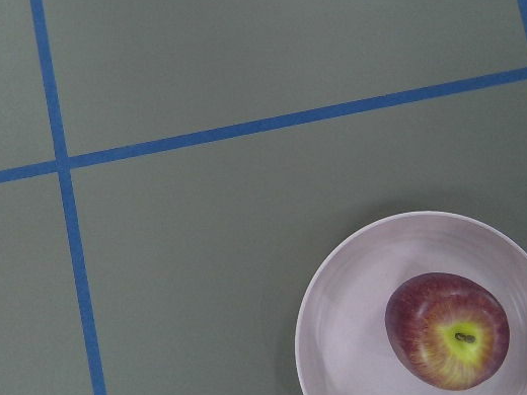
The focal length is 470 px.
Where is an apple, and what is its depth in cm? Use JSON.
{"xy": [446, 325], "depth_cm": 30.1}
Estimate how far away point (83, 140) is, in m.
0.390
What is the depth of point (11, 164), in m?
0.389
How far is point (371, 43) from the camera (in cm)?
39.3
